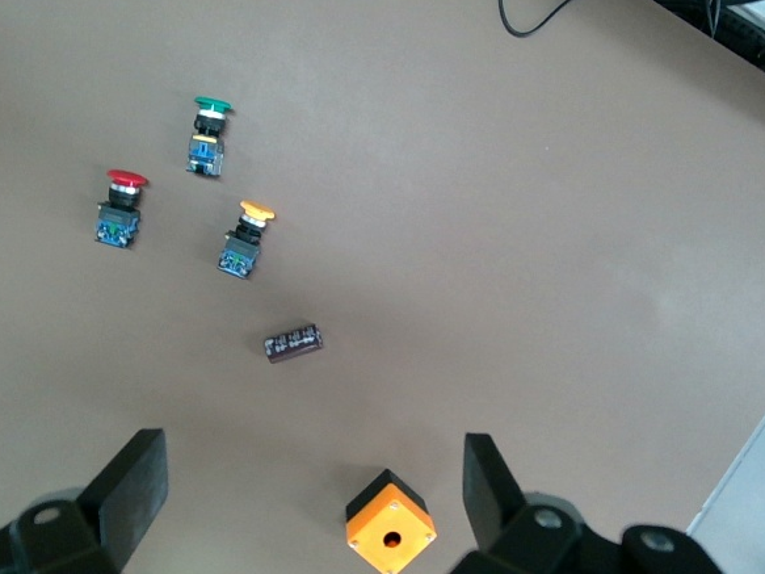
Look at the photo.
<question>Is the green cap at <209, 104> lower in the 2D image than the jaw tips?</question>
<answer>no</answer>
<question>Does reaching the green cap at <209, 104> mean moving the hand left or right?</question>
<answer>left</answer>
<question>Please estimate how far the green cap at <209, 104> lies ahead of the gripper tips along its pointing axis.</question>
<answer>around 15.1 inches</answer>
